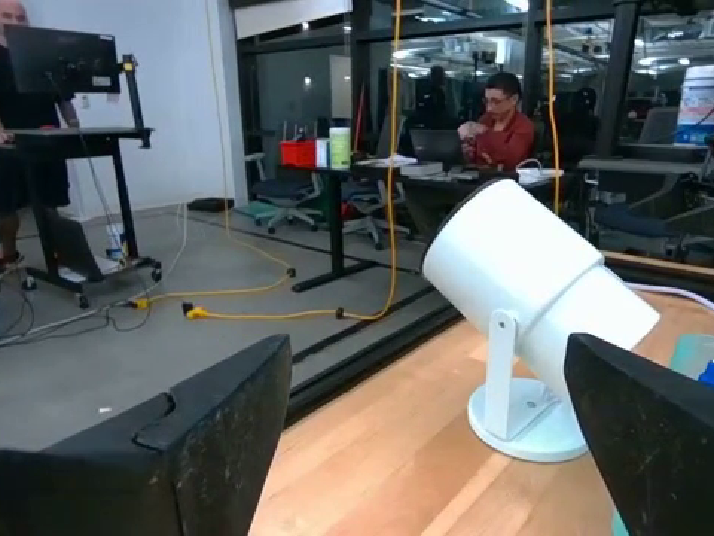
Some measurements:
[request] Which one is more in the foreground, the surface at (9,386) or the surface at (70,182)? Tell me briefly.
[reply] Pretty sure it's the surface at (9,386).
[request] Of the surface at (397,171) and the surface at (314,146), which has the smaller depth? Tell me briefly.
[reply] Closer: the surface at (397,171)
[request] Estimate the camera's range to the surface at (24,115). Report lengths in centimeters. Tell me briefly.
[reply] Around 276 centimetres.
[request] Work out how far the surface at (214,268) is from the camera's viewpoint. Report lengths in centimeters. Tell me briefly.
[reply] Roughly 330 centimetres from the viewpoint.
